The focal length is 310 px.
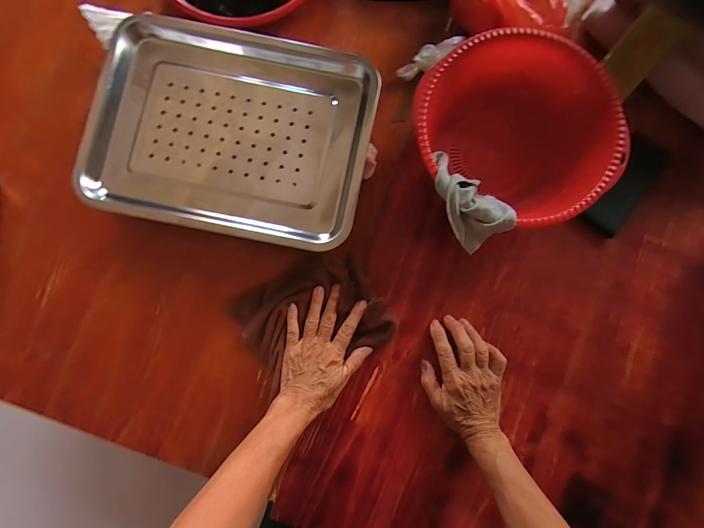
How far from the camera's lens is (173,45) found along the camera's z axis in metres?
0.41

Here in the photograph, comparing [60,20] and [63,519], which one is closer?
[60,20]

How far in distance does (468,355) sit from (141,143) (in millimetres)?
498

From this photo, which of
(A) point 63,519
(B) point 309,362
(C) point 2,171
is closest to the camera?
(B) point 309,362

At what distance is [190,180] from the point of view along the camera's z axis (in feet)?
1.30

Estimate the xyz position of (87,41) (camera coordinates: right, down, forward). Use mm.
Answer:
(-384, -323, 447)

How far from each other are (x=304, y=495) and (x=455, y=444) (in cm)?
21.0

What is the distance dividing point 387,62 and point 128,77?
0.35 meters

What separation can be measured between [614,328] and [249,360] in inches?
19.75

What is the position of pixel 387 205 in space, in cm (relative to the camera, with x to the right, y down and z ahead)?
(5.0, -8.2, 43.6)

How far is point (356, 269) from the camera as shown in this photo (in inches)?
16.27

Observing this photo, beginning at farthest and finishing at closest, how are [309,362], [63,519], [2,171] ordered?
[63,519]
[2,171]
[309,362]

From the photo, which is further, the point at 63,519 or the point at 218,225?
the point at 63,519

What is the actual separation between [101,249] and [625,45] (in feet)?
2.47

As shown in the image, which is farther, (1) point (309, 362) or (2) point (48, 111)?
(2) point (48, 111)

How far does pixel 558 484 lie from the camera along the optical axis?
41.3 centimetres

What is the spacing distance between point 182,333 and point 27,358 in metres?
0.21

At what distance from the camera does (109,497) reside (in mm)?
1574

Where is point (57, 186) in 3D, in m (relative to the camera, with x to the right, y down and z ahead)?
(-0.413, -0.109, 0.431)

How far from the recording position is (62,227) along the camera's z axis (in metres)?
0.43

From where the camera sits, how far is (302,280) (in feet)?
1.37

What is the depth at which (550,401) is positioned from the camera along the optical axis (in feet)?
1.37

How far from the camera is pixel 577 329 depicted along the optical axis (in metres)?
0.43
